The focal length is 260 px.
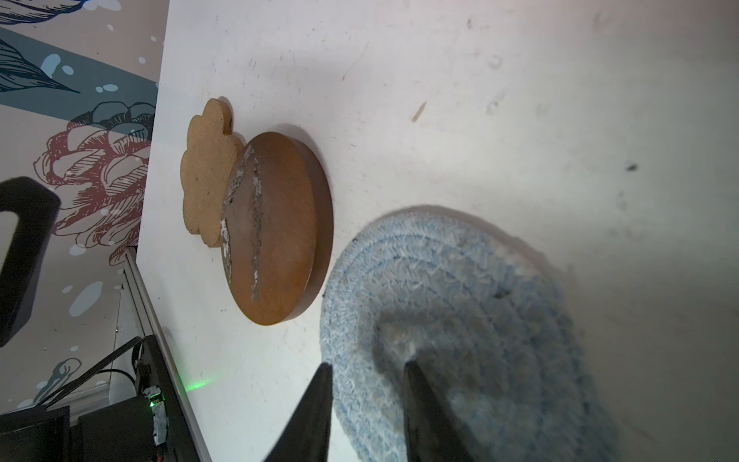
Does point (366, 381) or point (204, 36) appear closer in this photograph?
point (366, 381)

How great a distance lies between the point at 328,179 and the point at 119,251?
533mm

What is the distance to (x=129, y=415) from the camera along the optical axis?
253mm

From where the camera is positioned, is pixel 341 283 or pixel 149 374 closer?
pixel 341 283

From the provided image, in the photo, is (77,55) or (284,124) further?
(77,55)

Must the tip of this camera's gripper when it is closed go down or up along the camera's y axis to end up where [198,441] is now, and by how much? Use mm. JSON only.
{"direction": "down", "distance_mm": 132}

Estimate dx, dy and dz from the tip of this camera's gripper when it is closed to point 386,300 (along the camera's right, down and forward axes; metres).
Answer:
(0.008, -0.023, 0.010)

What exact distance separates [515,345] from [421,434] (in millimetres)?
36

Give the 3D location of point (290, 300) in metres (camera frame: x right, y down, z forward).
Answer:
(-0.041, 0.036, 0.137)

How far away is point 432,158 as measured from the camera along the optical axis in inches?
3.97

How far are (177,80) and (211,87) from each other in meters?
0.115

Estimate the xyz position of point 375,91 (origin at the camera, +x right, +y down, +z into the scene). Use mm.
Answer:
(3, -58, 119)

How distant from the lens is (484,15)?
0.296ft

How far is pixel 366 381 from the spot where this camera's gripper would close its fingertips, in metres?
0.019

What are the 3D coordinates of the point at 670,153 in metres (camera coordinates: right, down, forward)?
(0.073, -0.017, 0.062)

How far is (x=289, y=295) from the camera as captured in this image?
0.138 m

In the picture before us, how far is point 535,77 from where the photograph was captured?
0.263 feet

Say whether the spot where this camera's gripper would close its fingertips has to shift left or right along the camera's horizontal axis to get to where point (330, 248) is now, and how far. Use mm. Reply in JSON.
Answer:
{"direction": "left", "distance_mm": 19}

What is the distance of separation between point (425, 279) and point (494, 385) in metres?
0.036

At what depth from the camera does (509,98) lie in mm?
84

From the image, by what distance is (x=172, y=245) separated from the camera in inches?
11.93

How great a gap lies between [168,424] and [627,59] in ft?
1.296

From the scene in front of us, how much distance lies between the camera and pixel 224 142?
0.672 feet

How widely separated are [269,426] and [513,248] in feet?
0.583

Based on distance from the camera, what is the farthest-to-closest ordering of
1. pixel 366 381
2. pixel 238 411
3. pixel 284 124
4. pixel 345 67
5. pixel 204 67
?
pixel 204 67, pixel 238 411, pixel 284 124, pixel 345 67, pixel 366 381

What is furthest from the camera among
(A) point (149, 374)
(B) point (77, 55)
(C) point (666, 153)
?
(B) point (77, 55)

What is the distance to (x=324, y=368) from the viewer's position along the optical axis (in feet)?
0.291
